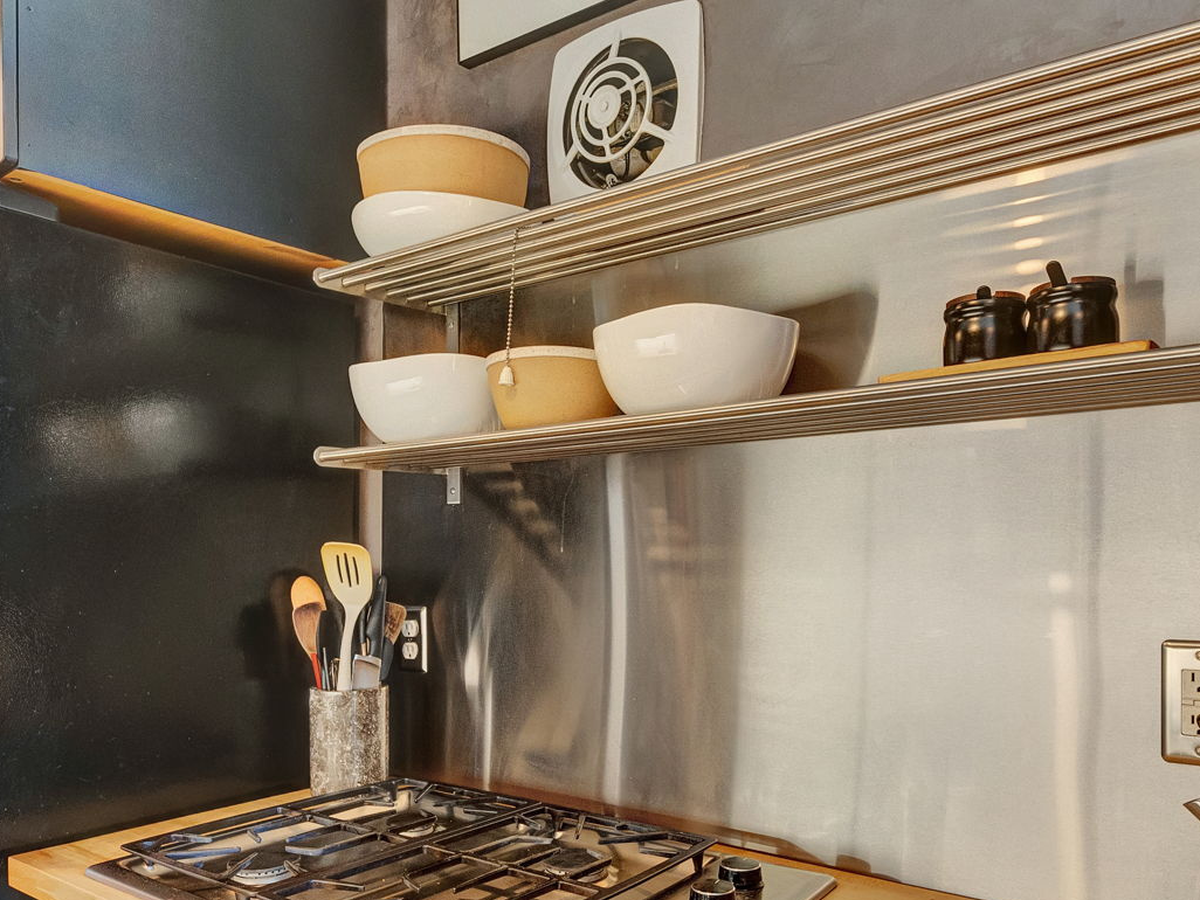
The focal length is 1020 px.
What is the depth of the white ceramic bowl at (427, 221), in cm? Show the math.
Opposite edges: (367, 254), (524, 208)
Actual span ≈ 22.5 cm
Apparent span = √((524 − 367)² + (254 − 208)²) = 164 px
Distance = focal length × actual span ÷ apparent span = 1020 × 22.5 ÷ 164 = 139.9 cm
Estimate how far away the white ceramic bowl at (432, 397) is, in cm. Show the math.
Opposite edges: (356, 406), (489, 388)
Actual span ≈ 18.3 cm
Apparent span = √((489 − 356)² + (406 − 388)²) = 134 px
Distance = focal length × actual span ÷ apparent span = 1020 × 18.3 ÷ 134 = 139.3 cm
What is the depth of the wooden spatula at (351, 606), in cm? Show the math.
Opposite edges: (345, 541), (351, 690)
Actual span ≈ 25.4 cm
Apparent span = √((351 − 345)² + (690 − 541)²) = 149 px
Distance = focal length × actual span ÷ apparent span = 1020 × 25.4 ÷ 149 = 173.9 cm
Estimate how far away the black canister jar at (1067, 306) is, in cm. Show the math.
Opposite edges: (1025, 306), (1115, 306)
Actual span ≈ 8.5 cm
Apparent span = 1115 − 1025 = 90 px
Distance = focal length × actual span ÷ apparent span = 1020 × 8.5 ÷ 90 = 96.3 cm
